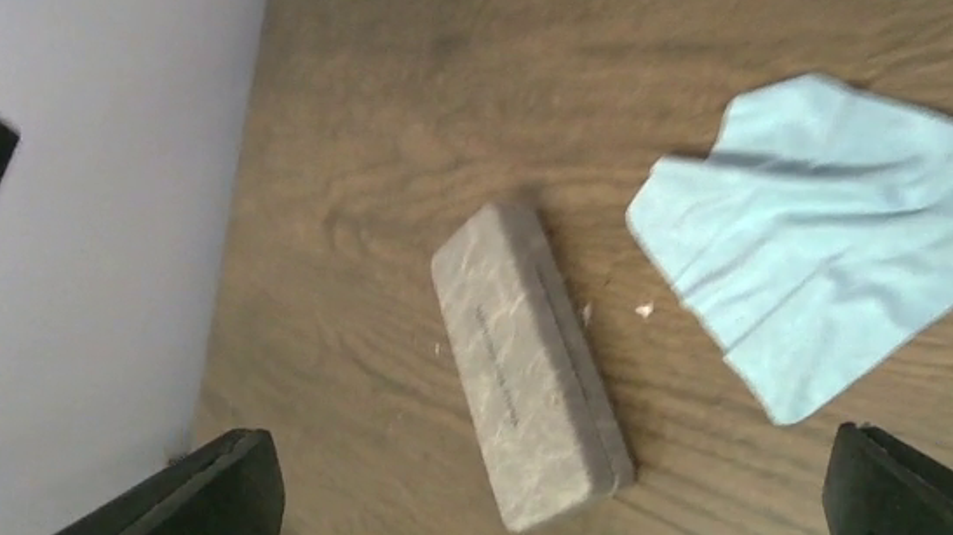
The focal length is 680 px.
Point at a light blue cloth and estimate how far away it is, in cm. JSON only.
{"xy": [845, 213], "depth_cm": 27.1}
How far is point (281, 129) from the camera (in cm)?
65.0
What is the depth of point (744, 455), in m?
0.29
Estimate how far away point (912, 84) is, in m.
0.26
